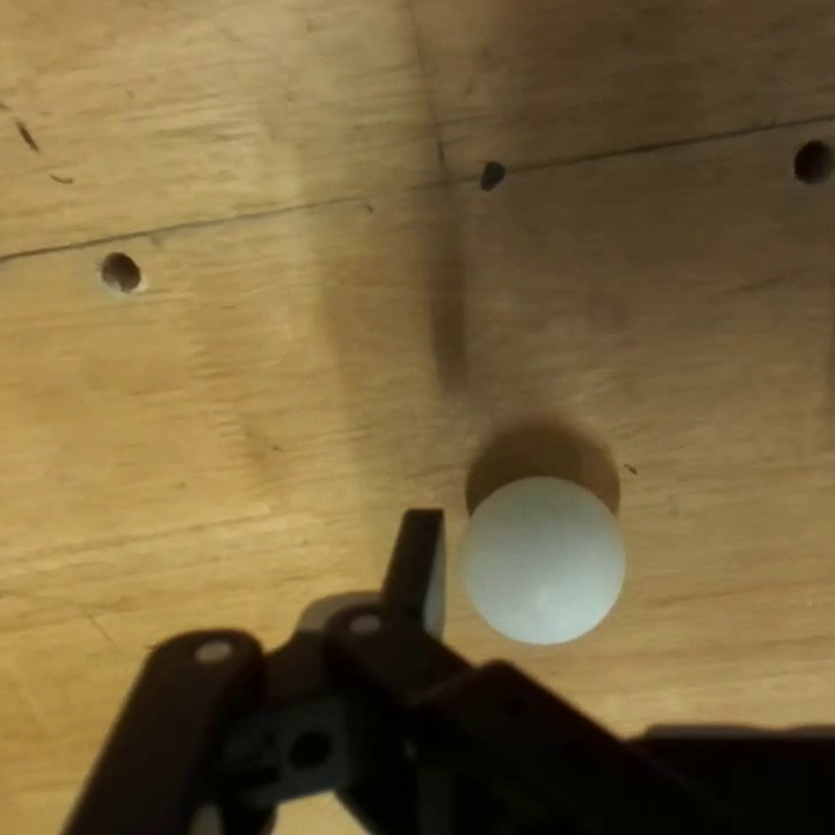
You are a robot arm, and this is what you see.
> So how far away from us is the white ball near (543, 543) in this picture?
18.7 centimetres
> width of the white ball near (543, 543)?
3.7 centimetres
